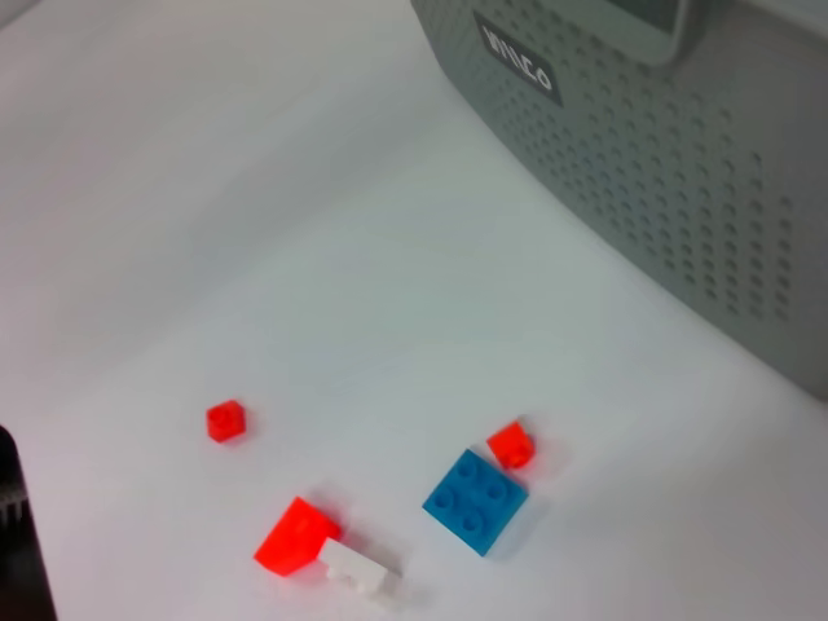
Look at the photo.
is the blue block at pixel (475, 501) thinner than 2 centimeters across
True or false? false
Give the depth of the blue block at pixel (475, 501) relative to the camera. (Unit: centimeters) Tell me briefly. The range from the camera to the blue block at pixel (475, 501) is 32.0 centimeters.
